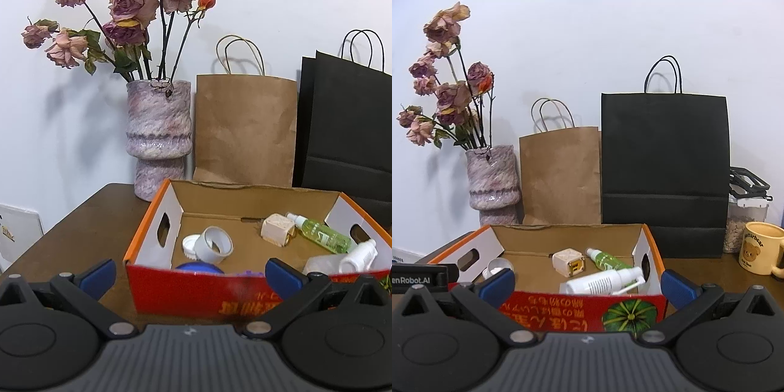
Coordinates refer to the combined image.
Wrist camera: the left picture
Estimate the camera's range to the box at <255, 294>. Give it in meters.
0.194 meters
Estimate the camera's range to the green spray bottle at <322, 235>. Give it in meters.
0.330 meters
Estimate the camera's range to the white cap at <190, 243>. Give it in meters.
0.316 meters
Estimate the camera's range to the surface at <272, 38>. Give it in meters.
0.403 meters
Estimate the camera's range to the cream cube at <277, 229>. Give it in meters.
0.338 meters
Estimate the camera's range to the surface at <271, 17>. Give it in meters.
0.382 meters
